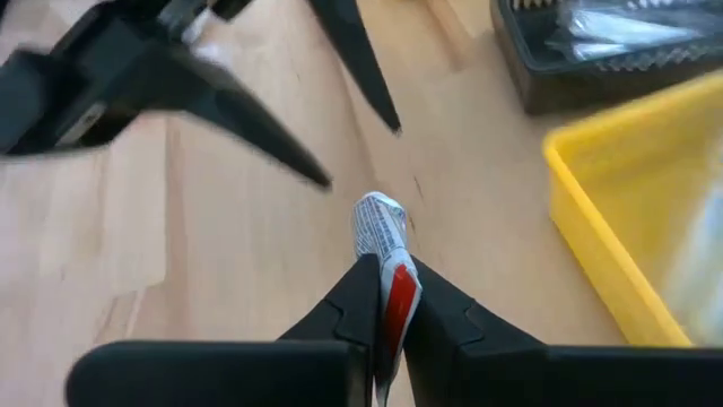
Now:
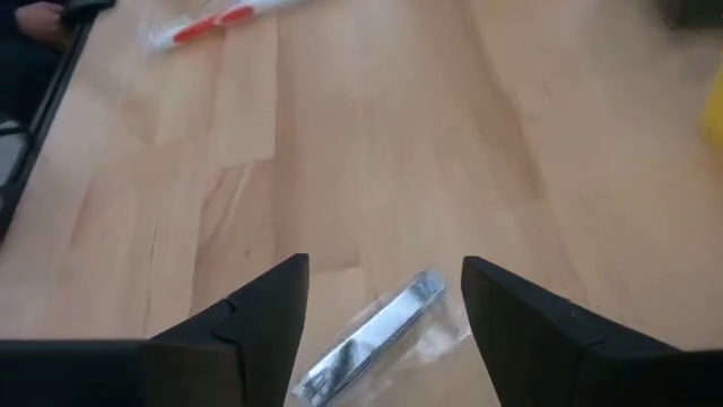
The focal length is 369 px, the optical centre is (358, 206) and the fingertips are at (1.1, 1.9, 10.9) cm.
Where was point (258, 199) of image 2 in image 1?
[150, 332]
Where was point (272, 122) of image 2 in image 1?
[163, 240]
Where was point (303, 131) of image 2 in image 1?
[193, 249]
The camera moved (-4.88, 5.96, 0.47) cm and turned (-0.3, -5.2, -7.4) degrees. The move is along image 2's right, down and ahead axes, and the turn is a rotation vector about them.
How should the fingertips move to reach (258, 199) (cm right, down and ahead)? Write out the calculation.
In image 1: (150, 332)
Lens distortion: small
With the camera's turn undone = (150, 332) rotated by (0.3, 5.2, 7.4) degrees = (179, 300)
Disparity in y = 300 − 199 = 101 px
Pixels from centre = 300 − 206 = 94 px
Depth = (focal length × move down − pixels from centre × move ahead) / disparity = (369 × 5.96 − 94 × 0.47) / 101 = (2199.24 − 44.18) / 101 = 2155.06 / 101 = 21.3 cm
Right of the camera = (x − centre x) × depth / focal length = (258 − 358) × 21.3 / 369 = -5.8 cm
Down from the camera = (y − centre y) × depth / focal length = (199 − 206) × 21.3 / 369 = -0.4 cm
Offset = (right, down, depth) − fingertips = (-5.8, -0.4, 21.3) − (1.1, 1.9, 10.9) = (-6.9, -2.3, 10.4) cm
Would the fingertips close on that exact spot? no
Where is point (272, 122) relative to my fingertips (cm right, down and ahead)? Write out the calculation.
In image 1: (163, 240)
Lens distortion: small
With the camera's turn undone = (163, 240) rotated by (0.3, 5.2, 7.4) degrees = (201, 214)
Disparity in y = 214 − 122 = 92 px
Pixels from centre = 214 − 206 = 8 px
Depth = (focal length × move down − pixels from centre × move ahead) / disparity = (369 × 5.96 − 8 × 0.47) / 92 = (2199.24 − 3.76) / 92 = 2195.48 / 92 = 23.9 cm
Right of the camera = (x − centre x) × depth / focal length = (272 − 358) × 23.9 / 369 = -5.6 cm
Down from the camera = (y − centre y) × depth / focal length = (122 − 206) × 23.9 / 369 = -5.4 cm
Offset = (right, down, depth) − fingertips = (-5.6, -5.4, 23.9) − (1.1, 1.9, 10.9) = (-6.7, -7.3, 13.0) cm
Would the fingertips close on that exact spot? no
